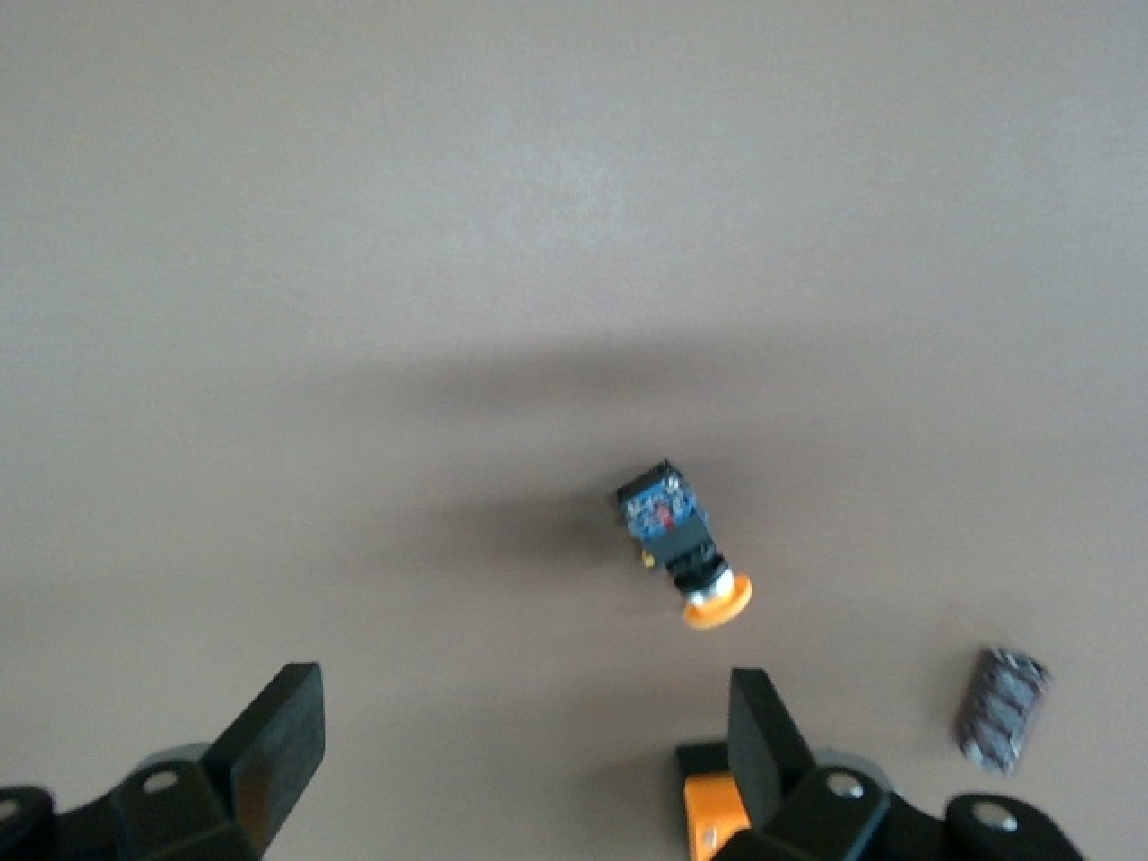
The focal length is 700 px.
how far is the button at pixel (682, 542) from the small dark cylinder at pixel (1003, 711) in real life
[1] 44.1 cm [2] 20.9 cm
2
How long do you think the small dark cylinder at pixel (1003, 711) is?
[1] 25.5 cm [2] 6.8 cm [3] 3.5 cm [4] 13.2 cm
2
